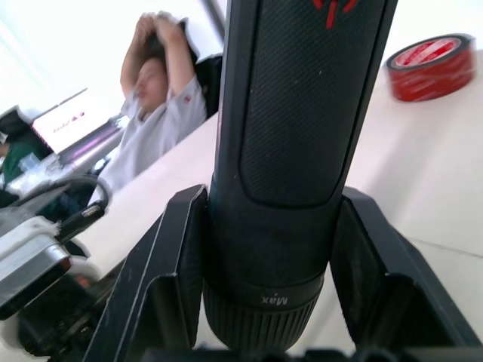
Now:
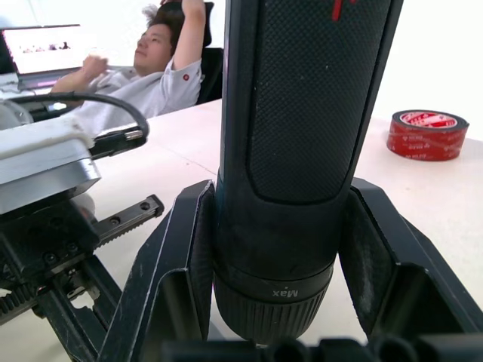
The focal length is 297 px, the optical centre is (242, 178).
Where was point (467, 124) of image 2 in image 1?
[470, 40]
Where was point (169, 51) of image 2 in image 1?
[165, 80]
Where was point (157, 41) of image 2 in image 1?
[153, 76]
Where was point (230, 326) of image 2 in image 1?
on the gripper
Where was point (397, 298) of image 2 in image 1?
on the gripper
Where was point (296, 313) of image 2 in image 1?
on the gripper
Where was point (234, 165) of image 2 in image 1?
on the gripper
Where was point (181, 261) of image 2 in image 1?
on the gripper
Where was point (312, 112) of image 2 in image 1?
on the gripper
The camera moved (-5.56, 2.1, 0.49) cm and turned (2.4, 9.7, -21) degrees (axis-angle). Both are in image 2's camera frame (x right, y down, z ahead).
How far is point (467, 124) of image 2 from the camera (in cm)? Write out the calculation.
In image 1: (470, 40)
Lens distortion: small
With the camera's turn undone = (470, 40) rotated by (-2.4, -9.7, 21) degrees = (424, 140)
Shift in x = 424 - 467 = -43 px
Pixels from centre = 424 - 242 = 182 px
Depth = (focal length × move right - pixels from centre × move ahead) / shift = (297 × (-5.56) - 182 × 0.49) / (-43) = (-1651.32 - 89.18) / (-43) = -1740.5 / (-43) = 40.5 cm
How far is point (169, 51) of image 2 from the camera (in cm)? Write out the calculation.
In image 1: (165, 80)
Lens distortion: small
With the camera's turn undone = (165, 80) rotated by (-2.4, -9.7, 21) degrees = (152, 58)
Shift in x = 152 - 169 = -17 px
Pixels from centre = 152 - 242 = -90 px
Depth = (focal length × move right - pixels from centre × move ahead) / shift = (297 × (-5.56) - (-90) × 0.49) / (-17) = (-1651.32 - (-44.1)) / (-17) = -1607.22 / (-17) = 94.5 cm
